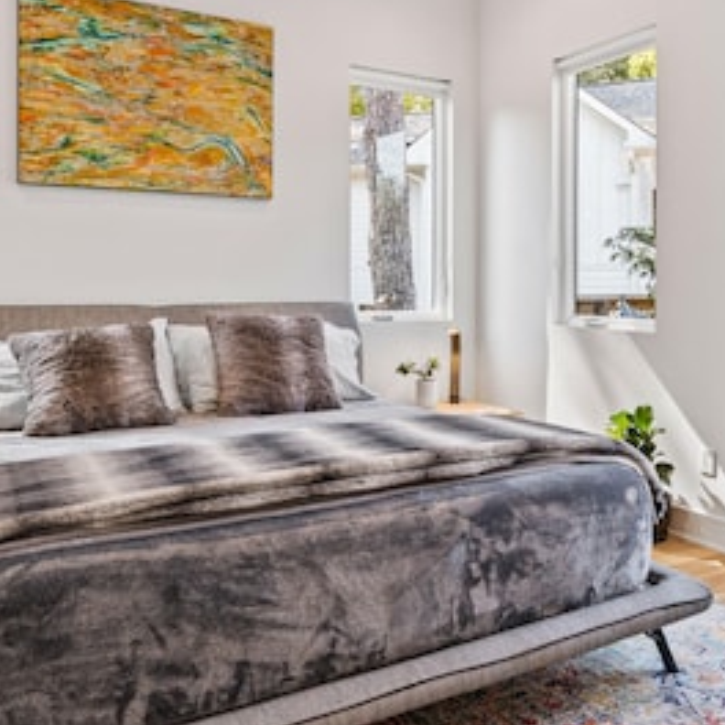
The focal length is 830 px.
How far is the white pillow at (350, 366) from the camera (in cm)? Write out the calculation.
Endpoints: (333, 323), (350, 402)
Physical size ≈ 37.6 cm
Size in pixels = √((350 − 333)² + (402 − 323)²) = 81 px
Distance from the camera = focal length × physical size / size in pixels = 830 × 37.6 / 81 = 385.3 cm
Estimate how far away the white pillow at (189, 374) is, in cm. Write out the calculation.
Endpoints: (186, 324), (203, 414)
Physical size ≈ 38.7 cm
Size in pixels = √((203 − 186)² + (414 − 324)²) = 92 px
Distance from the camera = focal length × physical size / size in pixels = 830 × 38.7 / 92 = 349.1 cm
